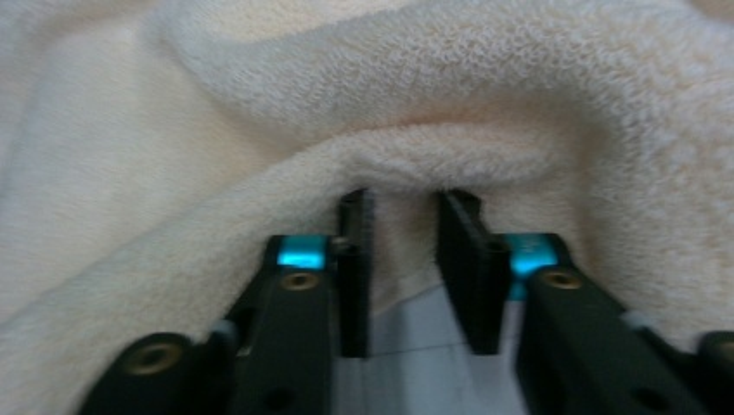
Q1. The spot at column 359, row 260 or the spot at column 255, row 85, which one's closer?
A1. The spot at column 359, row 260

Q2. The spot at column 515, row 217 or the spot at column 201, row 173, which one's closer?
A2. The spot at column 515, row 217

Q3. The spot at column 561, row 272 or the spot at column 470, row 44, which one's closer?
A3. The spot at column 561, row 272

